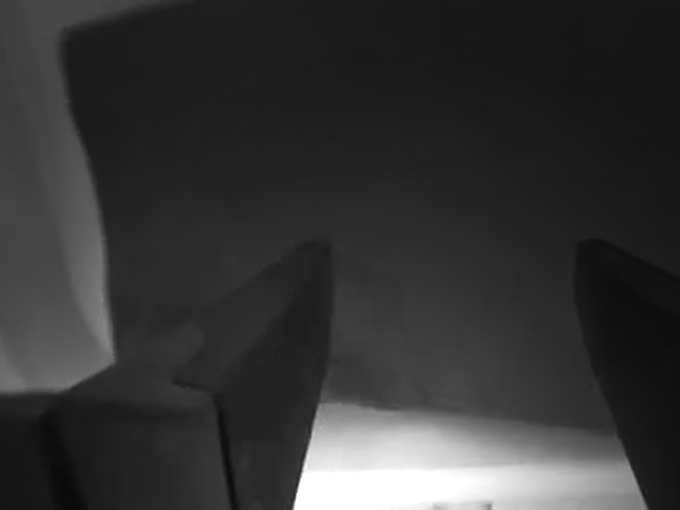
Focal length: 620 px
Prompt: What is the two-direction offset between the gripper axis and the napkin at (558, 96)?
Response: 2.7 centimetres right, 2.0 centimetres up

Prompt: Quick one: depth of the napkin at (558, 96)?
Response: 15.1 centimetres

